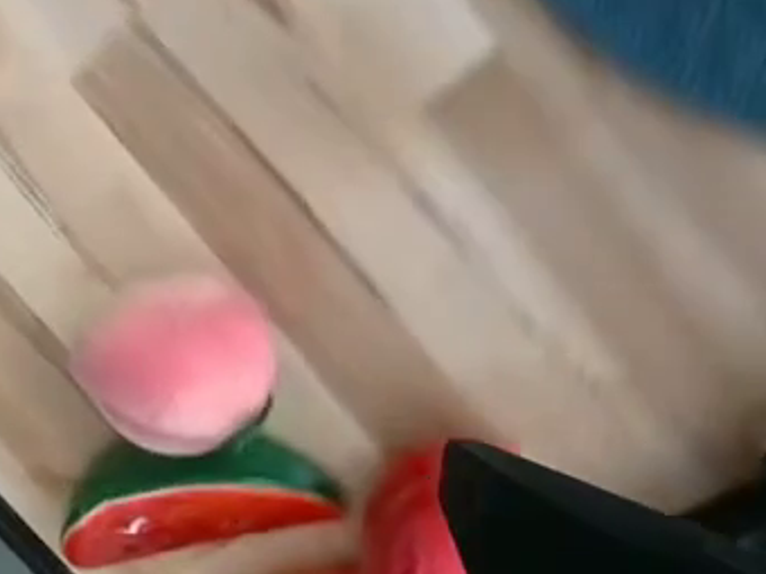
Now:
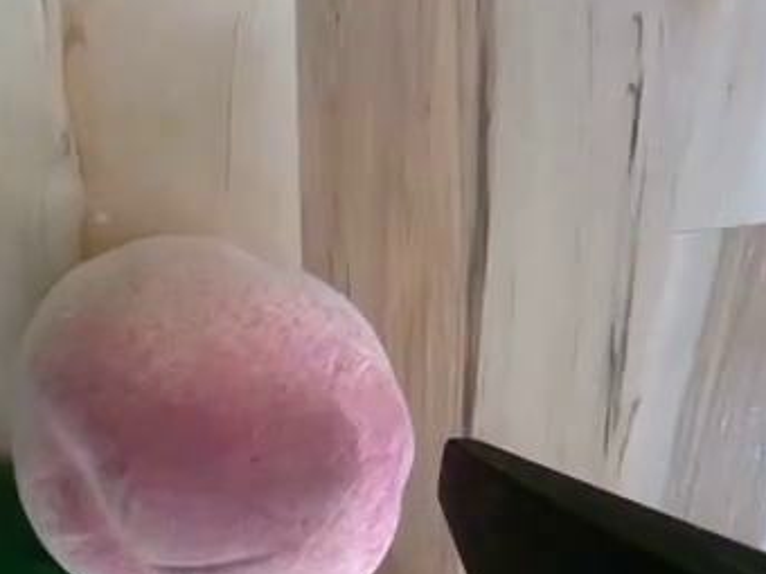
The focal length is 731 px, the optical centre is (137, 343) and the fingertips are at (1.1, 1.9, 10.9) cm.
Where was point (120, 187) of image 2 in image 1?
[114, 271]
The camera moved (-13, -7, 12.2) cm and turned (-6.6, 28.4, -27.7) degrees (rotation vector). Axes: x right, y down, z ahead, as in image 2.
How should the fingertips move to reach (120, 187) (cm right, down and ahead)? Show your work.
Match in image 1: (114, 271)
Lens distortion: small
With the camera's turn undone = (114, 271) rotated by (6.6, -28.4, 27.7) degrees = (-208, 71)
Disparity in x = -208 − 120 = -328 px
Pixels from centre = -208 − 137 = -345 px
Depth = (focal length × move right − pixels from centre × move ahead) ÷ disparity = (731 × (-13) − (-345) × 12.2) ÷ (-328) = (-9503 − (-4209)) ÷ (-328) = -5294 ÷ (-328) = 16.1 cm
Right of the camera = (x − centre x) × depth ÷ focal length = (120 − 137) × 16.1 ÷ 731 = -0.4 cm
Down from the camera = (y − centre y) × depth ÷ focal length = (187 − 343) × 16.1 ÷ 731 = -3.4 cm
From the fingertips = (right, down, depth) − fingertips = (-0.4, -3.4, 16.1) − (1.1, 1.9, 10.9) = (-1.5, -5.3, 5.2) cm
If I closed now, would that point be between the fingertips? no
